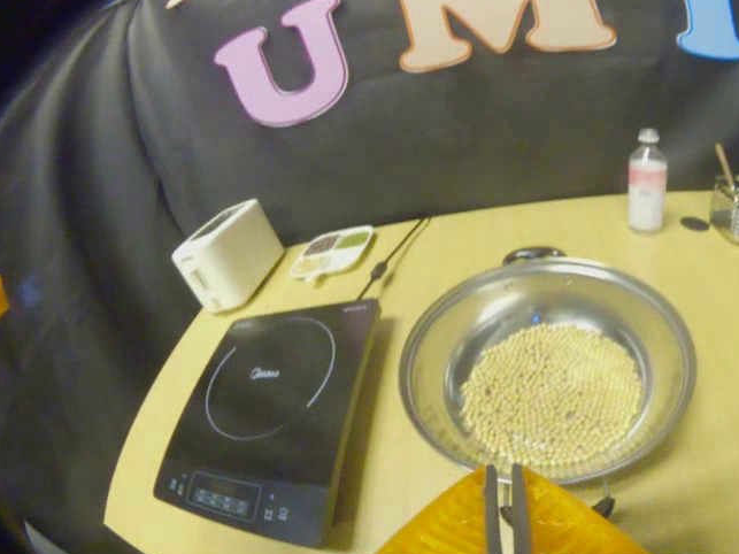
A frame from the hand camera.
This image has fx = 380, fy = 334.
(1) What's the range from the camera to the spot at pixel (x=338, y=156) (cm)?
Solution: 71.6 cm
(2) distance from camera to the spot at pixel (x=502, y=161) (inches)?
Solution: 25.0 in
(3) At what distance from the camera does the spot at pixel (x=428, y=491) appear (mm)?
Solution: 280 mm
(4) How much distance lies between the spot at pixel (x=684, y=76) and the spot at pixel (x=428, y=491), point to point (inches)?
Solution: 32.3 in
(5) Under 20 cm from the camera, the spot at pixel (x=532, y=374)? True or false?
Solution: false
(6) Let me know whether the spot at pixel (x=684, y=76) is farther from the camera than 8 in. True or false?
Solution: true
